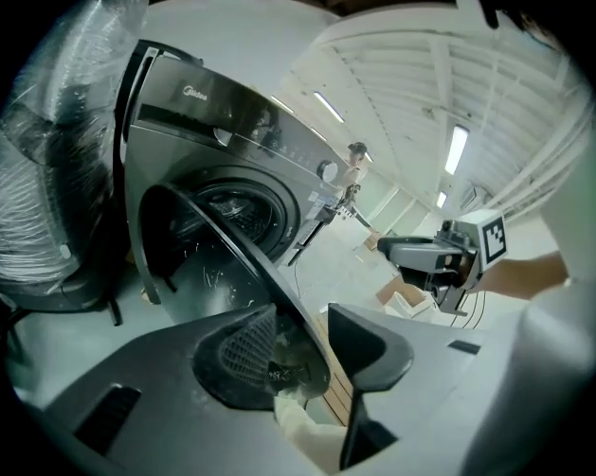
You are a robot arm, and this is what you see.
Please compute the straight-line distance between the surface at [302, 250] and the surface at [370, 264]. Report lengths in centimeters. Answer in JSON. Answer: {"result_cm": 282.4}
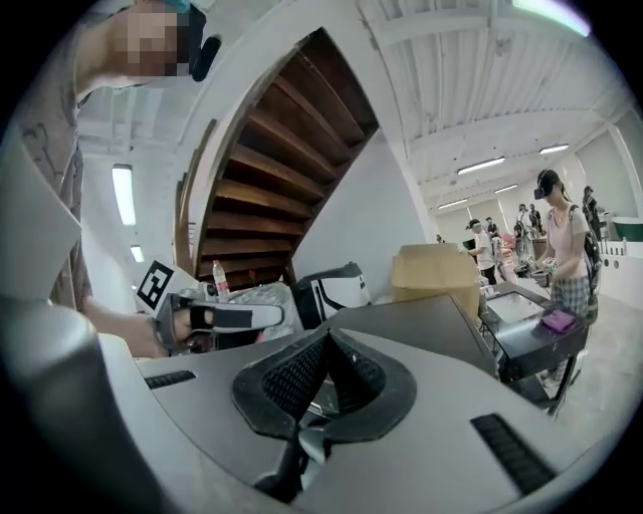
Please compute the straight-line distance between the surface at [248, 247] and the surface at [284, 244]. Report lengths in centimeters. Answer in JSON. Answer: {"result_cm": 54.0}
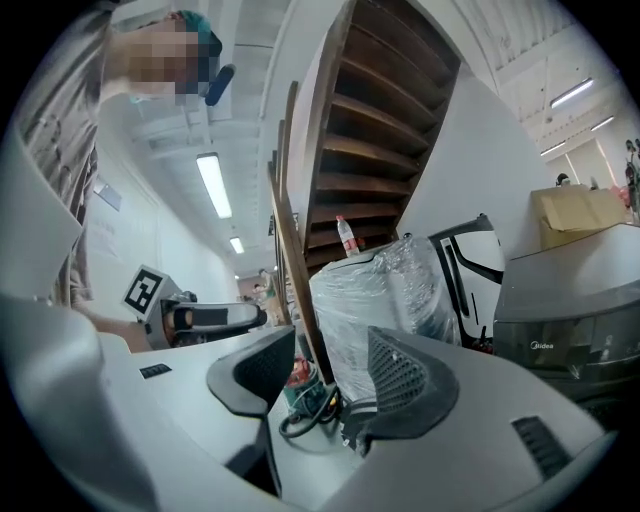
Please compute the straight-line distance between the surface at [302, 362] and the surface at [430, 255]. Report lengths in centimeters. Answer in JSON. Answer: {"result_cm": 117.1}
